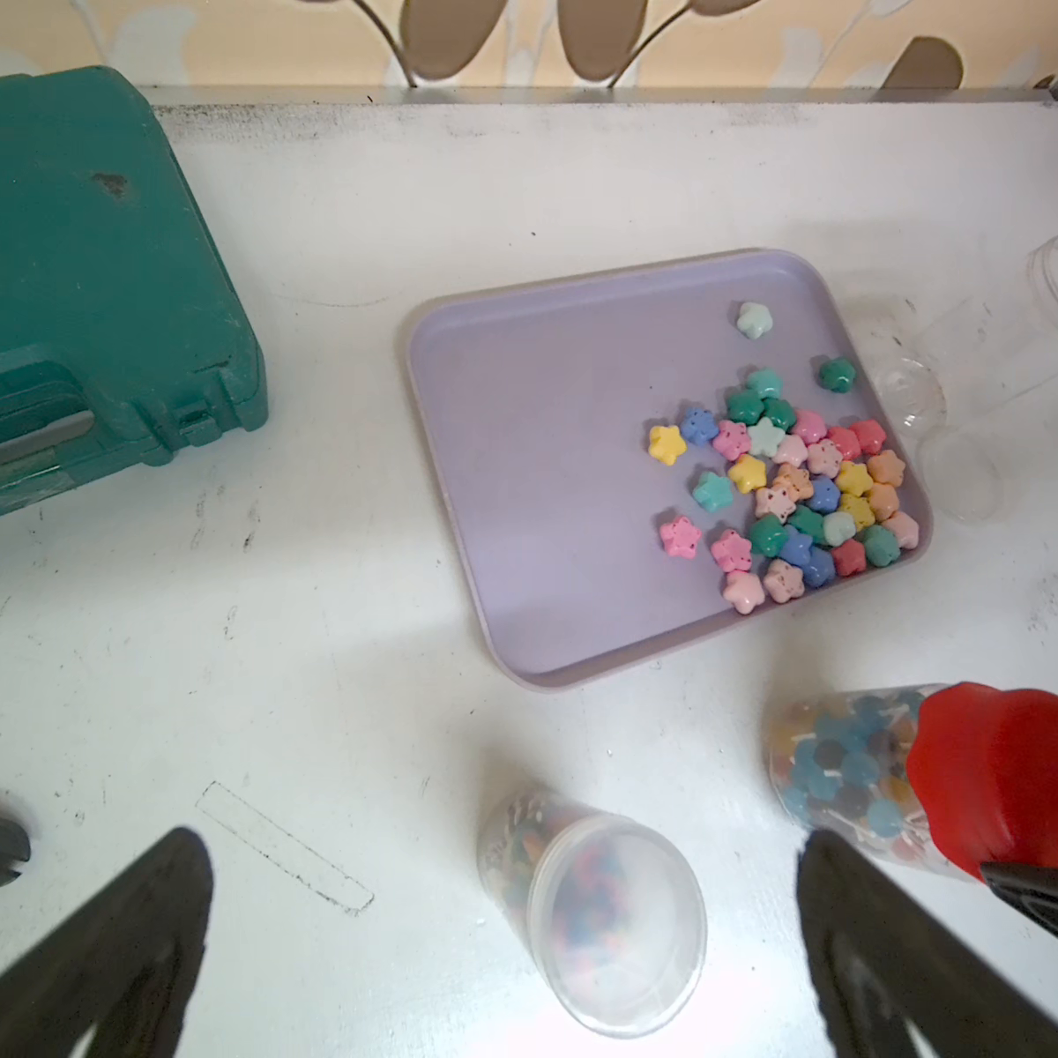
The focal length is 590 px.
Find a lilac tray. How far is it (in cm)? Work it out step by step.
Location: (546, 372)
Opposite edges: (608, 274), (715, 631)
Span in pixels = √((715 - 608)² + (631 - 274)²) = 373 px
Physical span ≈ 22.3 cm
Distance from the camera = focal length · physical span / span in pixels = 590 · 22.3 / 373 = 35.3 cm
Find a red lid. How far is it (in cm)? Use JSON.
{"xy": [1016, 777], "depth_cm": 20.1}
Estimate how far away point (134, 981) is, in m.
0.08
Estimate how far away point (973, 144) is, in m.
0.53
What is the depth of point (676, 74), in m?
0.48
